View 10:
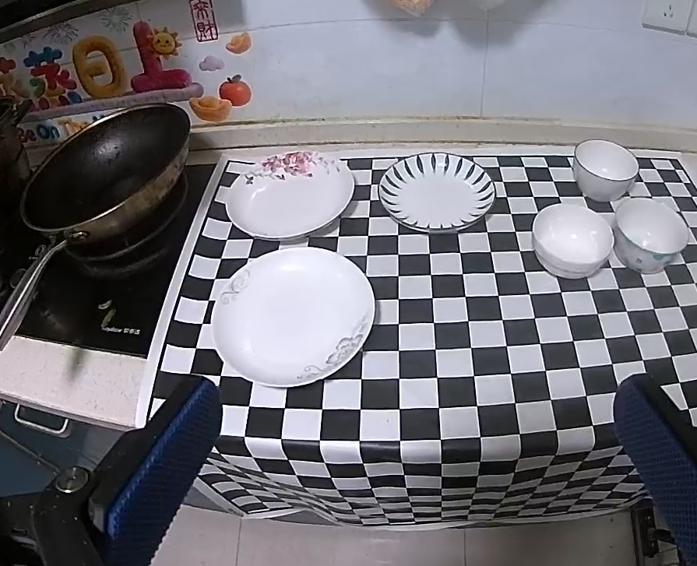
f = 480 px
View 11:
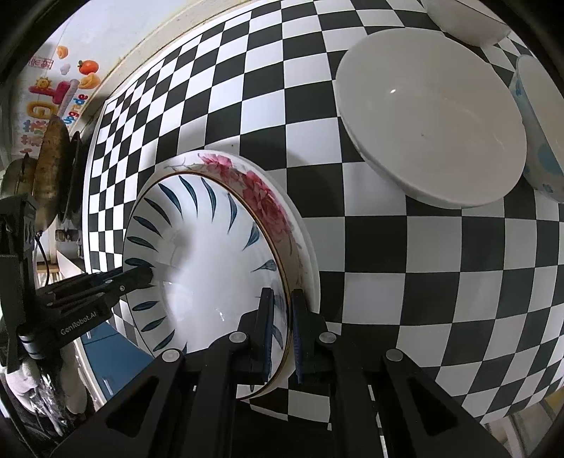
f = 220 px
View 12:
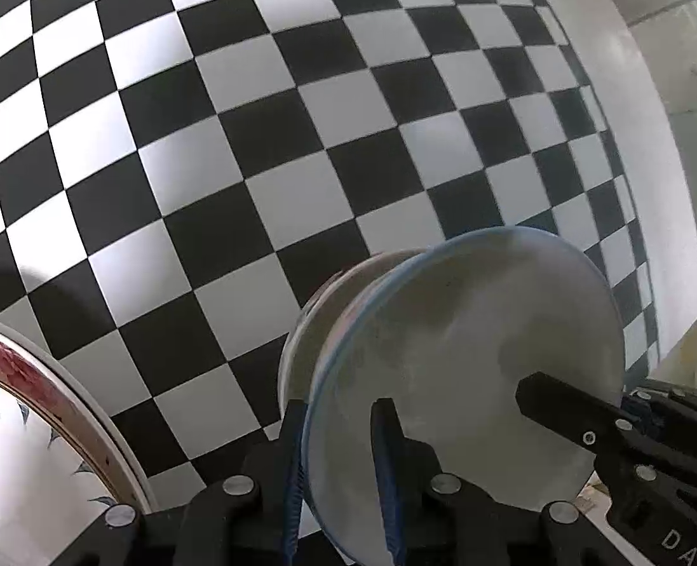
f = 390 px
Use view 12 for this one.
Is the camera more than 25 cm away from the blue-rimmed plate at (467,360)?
No.
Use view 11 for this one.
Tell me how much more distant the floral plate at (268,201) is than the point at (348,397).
Around 7.5 cm, I think.
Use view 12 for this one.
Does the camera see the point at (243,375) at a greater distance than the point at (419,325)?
Yes.
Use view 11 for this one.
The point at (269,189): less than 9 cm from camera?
No.
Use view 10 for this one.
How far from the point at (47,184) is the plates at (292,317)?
Roughly 50.2 cm.
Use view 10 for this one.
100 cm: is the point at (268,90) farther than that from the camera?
No.
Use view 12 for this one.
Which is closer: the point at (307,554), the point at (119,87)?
I'd say the point at (119,87).
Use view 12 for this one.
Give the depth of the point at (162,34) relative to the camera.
I'd say 16.3 cm.
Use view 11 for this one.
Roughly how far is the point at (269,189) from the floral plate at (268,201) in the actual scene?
The distance is about 0.7 cm.
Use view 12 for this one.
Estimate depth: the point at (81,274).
I'd estimate 15.9 cm.
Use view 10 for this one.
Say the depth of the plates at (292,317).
Somewhere near 61.4 cm.
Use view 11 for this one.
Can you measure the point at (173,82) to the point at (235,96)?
It's about 13.9 cm.
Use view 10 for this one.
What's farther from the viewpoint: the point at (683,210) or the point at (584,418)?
The point at (683,210), I'd say.
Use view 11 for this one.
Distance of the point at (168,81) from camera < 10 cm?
No.
